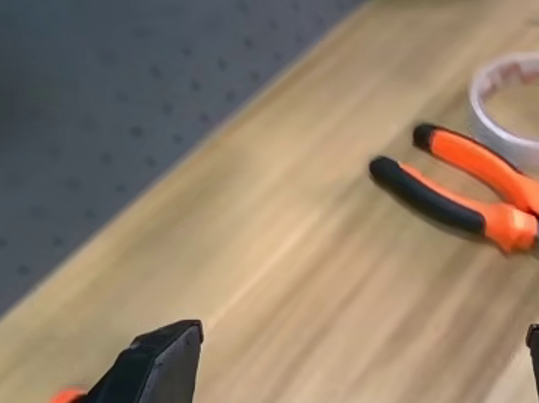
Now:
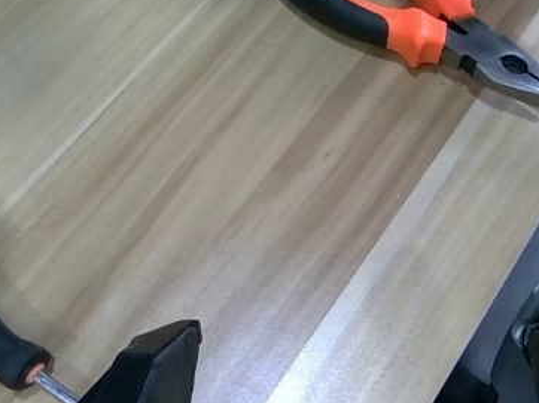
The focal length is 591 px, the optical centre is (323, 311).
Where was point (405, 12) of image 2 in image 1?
[498, 208]
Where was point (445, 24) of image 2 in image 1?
[535, 218]
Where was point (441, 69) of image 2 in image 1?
[532, 253]
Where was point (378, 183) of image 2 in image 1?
[482, 351]
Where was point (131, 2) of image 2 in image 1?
[272, 200]
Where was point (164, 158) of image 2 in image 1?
[299, 328]
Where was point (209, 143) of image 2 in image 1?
[336, 316]
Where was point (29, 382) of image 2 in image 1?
out of view
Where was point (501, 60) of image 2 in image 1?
out of view
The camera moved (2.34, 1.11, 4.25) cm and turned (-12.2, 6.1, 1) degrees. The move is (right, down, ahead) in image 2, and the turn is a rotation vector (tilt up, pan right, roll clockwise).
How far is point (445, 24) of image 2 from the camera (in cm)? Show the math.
In image 1: (535, 218)
Lens distortion: small
Without the rotation = (535, 218) rotated by (12.2, -6.1, -1) degrees = (473, 84)
Shift in y = 84 - 24 = 60 px
Pixels from centre = 84 - 311 = -227 px
Depth = (focal length * move down - pixels from centre * move ahead) / shift = (591 * 1.11 - (-227) * 4.25) / 60 = (656.01 - (-964.75)) / 60 = 1620.76 / 60 = 27.0 cm
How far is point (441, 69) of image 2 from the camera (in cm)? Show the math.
In image 1: (532, 253)
Lens distortion: small
Without the rotation = (532, 253) rotated by (12.2, -6.1, -1) degrees = (469, 122)
Shift in y = 122 - 69 = 53 px
Pixels from centre = 122 - 311 = -189 px
Depth = (focal length * move down - pixels from centre * move ahead) / shift = (591 * 1.11 - (-189) * 4.25) / 53 = (656.01 - (-803.25)) / 53 = 1459.26 / 53 = 27.5 cm
